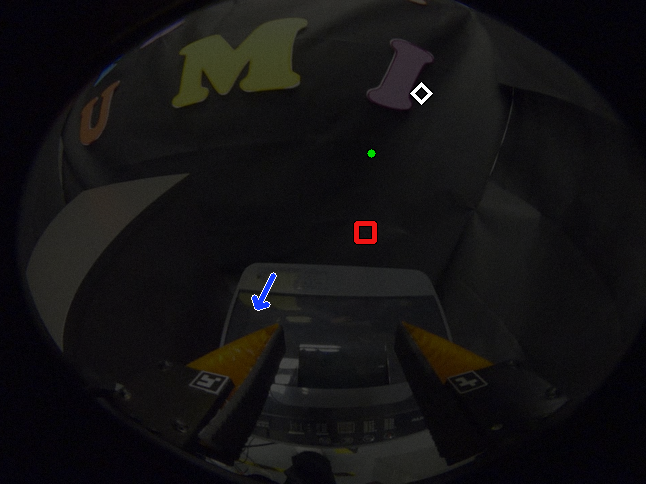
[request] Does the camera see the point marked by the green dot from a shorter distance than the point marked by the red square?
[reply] yes
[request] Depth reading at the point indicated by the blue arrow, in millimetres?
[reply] 319 millimeters
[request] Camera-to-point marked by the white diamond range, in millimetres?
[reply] 411 millimeters
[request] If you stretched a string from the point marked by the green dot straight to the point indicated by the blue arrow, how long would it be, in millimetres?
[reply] 550 millimeters
